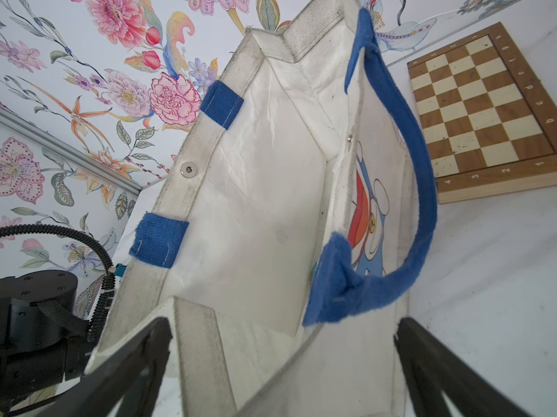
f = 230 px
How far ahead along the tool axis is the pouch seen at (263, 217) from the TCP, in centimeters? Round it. 17
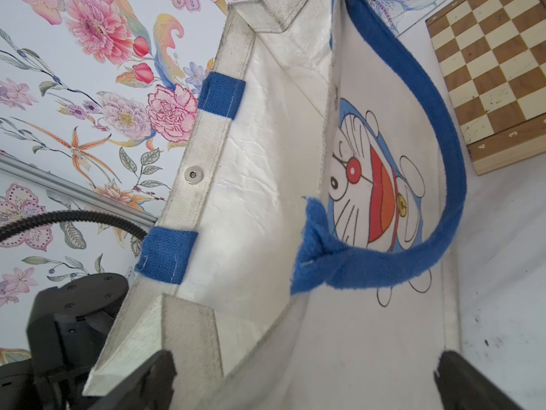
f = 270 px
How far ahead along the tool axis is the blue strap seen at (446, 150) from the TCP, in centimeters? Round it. 14
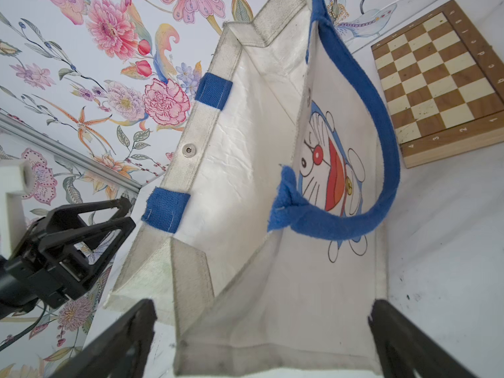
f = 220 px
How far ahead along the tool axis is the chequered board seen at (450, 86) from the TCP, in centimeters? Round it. 25
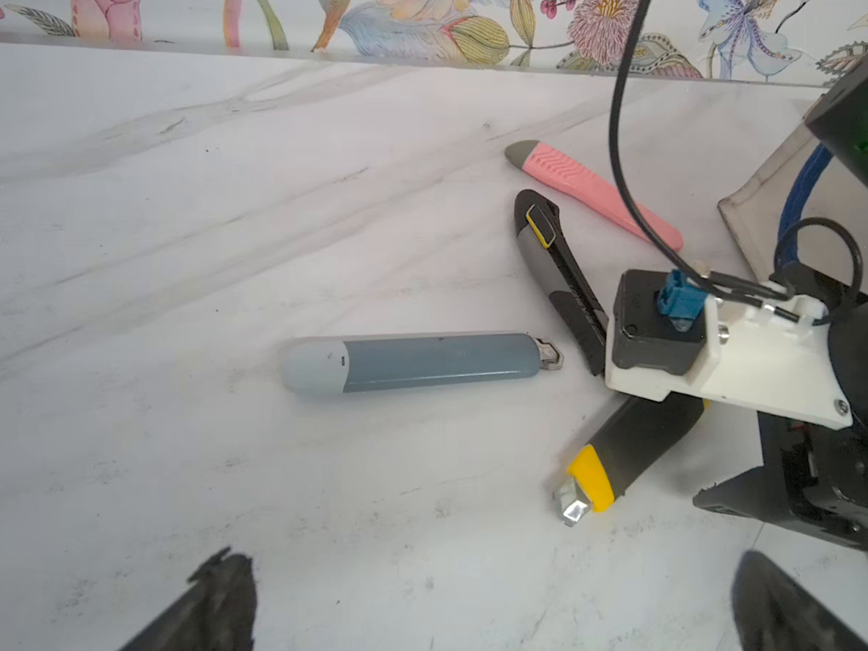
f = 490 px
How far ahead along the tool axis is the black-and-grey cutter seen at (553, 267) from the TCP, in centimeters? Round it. 24
